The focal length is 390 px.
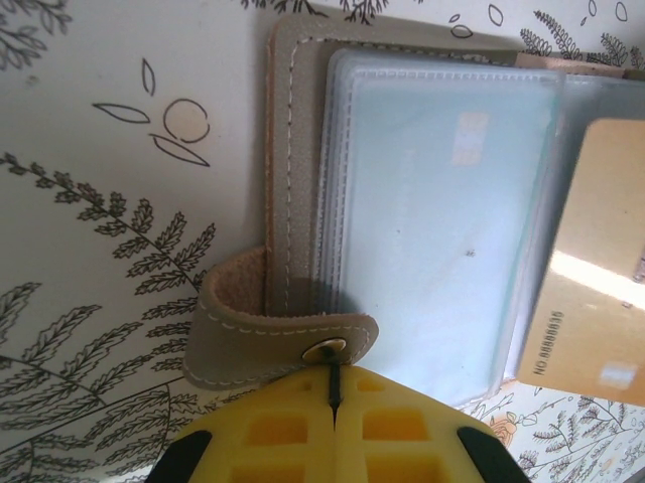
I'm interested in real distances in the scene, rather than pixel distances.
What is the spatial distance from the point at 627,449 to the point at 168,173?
1.022 ft

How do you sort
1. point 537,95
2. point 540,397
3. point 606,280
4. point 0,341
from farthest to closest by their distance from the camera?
1. point 540,397
2. point 606,280
3. point 537,95
4. point 0,341

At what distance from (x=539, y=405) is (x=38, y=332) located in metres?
0.179

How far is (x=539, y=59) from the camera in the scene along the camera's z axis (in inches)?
3.85

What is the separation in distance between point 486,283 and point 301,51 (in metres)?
0.071

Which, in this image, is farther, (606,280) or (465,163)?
(606,280)

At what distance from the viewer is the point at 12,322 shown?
0.064 meters

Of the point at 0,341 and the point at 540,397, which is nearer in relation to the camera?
the point at 0,341

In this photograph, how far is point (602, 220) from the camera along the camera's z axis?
0.104 m

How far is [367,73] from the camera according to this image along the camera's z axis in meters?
0.068

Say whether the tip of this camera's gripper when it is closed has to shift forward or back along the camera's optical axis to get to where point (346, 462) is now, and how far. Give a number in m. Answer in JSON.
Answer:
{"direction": "back", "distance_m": 0.039}

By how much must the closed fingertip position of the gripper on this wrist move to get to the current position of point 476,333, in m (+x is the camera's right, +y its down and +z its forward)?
(0.040, -0.009, 0.014)

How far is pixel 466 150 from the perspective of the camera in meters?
0.083

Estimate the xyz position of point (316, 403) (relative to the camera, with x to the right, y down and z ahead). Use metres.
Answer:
(-0.002, 0.029, 0.072)

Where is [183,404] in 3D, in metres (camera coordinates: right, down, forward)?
(-0.031, 0.035, 0.084)

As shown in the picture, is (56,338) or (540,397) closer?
(56,338)

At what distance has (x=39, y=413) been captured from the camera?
0.233ft

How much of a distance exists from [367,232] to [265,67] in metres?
0.036

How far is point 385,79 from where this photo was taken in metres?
0.070

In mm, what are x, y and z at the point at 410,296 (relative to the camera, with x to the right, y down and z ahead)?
(20, 13, 91)

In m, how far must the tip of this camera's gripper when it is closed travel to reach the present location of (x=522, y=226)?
0.062

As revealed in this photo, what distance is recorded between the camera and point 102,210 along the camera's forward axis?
6.5 cm

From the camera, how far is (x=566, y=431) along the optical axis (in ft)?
0.619

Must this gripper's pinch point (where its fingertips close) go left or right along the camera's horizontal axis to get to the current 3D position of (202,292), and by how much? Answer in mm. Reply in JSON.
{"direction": "left", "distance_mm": 24}

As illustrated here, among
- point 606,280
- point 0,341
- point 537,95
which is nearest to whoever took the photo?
point 0,341

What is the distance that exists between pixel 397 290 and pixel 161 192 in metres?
0.053

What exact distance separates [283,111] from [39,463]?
8.1 cm
